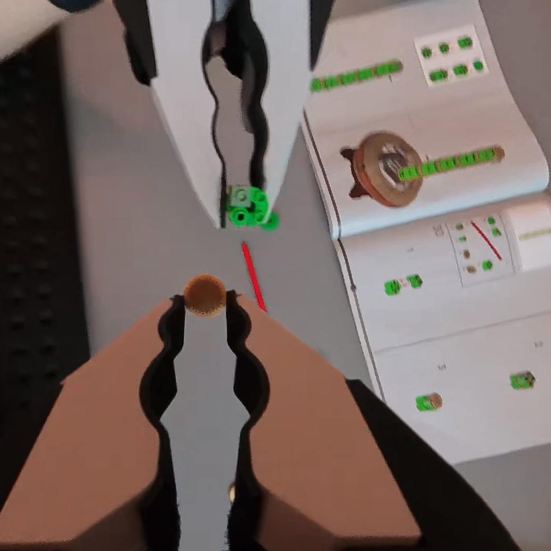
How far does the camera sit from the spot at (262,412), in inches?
3.3 in

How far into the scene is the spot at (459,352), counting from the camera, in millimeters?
356 mm

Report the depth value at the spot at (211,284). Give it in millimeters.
150 mm

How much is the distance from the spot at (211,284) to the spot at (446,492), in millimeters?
100 mm

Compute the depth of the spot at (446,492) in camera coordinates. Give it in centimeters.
7.1 cm

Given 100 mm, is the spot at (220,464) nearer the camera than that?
No

